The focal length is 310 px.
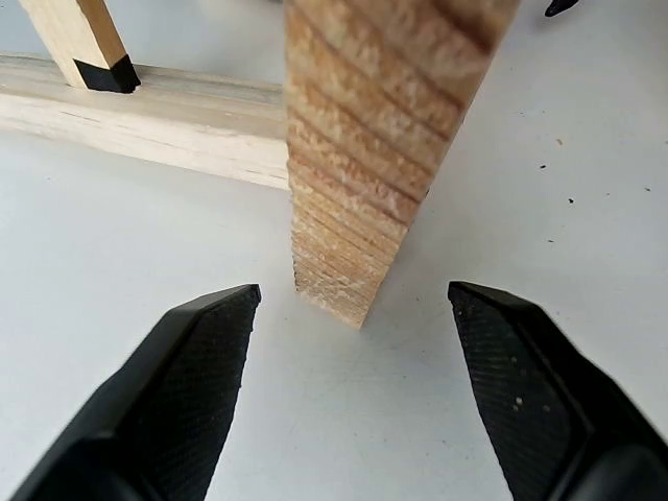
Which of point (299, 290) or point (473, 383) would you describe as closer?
point (473, 383)

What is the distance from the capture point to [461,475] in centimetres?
8.7

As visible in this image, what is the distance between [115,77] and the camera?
124 mm

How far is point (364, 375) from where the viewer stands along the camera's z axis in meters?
0.10

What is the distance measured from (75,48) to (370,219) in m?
0.14

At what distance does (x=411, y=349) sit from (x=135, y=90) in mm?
151

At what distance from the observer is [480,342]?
3.11 inches

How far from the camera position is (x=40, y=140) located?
0.15 metres

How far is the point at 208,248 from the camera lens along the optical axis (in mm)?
123

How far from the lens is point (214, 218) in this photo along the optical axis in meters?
0.13

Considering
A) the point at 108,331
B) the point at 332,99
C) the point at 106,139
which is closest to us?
the point at 332,99

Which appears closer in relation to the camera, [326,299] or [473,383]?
[473,383]

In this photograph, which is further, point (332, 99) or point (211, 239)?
point (211, 239)

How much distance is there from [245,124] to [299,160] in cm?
7.6

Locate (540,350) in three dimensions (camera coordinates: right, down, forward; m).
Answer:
(0.036, 0.015, 0.059)

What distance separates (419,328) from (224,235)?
83 millimetres

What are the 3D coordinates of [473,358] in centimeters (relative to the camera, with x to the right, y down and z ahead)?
(3.4, 2.3, 8.3)

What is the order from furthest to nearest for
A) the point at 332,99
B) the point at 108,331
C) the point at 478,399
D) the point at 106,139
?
the point at 106,139, the point at 108,331, the point at 478,399, the point at 332,99

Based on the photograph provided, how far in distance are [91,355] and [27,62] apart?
14.7cm

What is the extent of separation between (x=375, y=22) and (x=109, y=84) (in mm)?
141

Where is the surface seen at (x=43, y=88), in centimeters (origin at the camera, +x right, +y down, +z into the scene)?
(-12.7, -7.7, 13.2)

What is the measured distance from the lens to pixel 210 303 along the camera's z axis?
73 millimetres

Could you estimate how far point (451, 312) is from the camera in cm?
11.4
